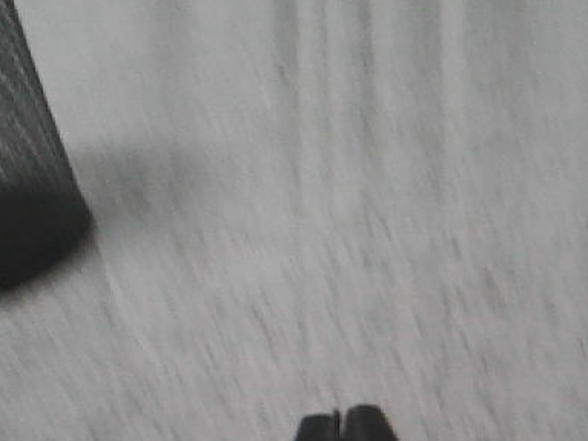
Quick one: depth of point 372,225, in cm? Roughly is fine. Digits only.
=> 26
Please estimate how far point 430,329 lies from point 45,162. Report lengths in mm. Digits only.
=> 142
